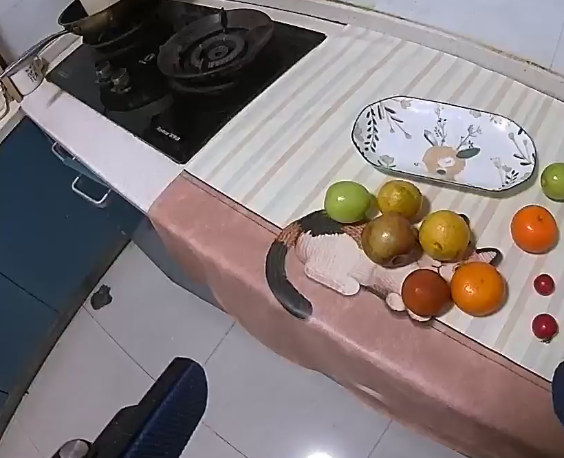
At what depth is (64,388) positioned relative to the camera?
1383mm

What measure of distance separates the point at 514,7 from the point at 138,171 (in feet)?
2.289

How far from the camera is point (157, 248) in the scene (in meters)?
0.876

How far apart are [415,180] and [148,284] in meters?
1.210

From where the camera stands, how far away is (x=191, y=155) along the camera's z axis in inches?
27.69

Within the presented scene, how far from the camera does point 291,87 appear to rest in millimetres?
743

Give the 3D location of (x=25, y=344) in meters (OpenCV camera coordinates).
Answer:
(-0.995, 0.412, 1.340)

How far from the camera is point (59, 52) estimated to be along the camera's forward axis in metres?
1.097

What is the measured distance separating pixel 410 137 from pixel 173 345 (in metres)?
1.095

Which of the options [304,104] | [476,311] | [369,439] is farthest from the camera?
[369,439]

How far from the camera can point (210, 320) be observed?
139.4 cm

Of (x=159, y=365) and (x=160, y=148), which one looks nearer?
(x=160, y=148)

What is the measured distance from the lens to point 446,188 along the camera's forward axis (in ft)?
1.847

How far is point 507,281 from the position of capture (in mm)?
472

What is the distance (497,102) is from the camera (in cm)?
62.9

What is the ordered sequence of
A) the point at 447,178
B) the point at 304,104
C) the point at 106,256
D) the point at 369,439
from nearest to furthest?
the point at 447,178, the point at 304,104, the point at 369,439, the point at 106,256

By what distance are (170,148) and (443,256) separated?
49.3 centimetres

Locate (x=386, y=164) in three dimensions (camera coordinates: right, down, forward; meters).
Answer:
(0.148, -0.093, 0.592)

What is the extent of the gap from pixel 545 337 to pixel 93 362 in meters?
1.474

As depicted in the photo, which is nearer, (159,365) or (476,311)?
(476,311)

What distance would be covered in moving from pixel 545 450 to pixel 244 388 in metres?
1.009

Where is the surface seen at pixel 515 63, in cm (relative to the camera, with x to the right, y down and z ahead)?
(39.9, -30.1, 62.5)

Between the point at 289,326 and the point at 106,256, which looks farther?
the point at 106,256
